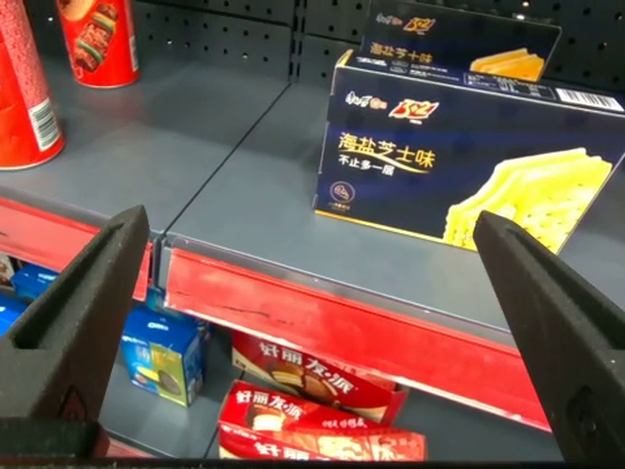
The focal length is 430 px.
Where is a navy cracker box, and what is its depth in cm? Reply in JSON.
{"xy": [456, 143], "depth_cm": 26.2}
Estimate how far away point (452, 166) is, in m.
0.271
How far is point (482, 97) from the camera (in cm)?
24.2
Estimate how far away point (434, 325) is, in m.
0.247
